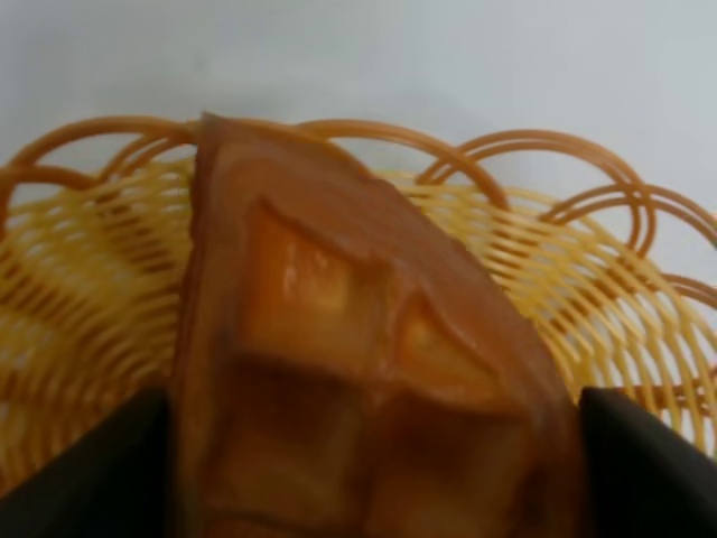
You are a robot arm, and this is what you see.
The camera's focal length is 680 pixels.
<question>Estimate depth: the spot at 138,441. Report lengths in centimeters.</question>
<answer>Roughly 10.1 cm from the viewpoint.</answer>
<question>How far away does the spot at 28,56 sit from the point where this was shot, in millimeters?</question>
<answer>That's 163 mm.</answer>
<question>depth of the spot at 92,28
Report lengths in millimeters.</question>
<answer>Around 168 mm.</answer>
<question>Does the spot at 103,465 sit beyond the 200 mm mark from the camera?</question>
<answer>no</answer>
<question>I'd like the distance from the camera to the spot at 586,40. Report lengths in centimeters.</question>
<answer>19.5 cm.</answer>
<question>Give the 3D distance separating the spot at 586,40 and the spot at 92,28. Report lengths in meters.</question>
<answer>0.132 m</answer>
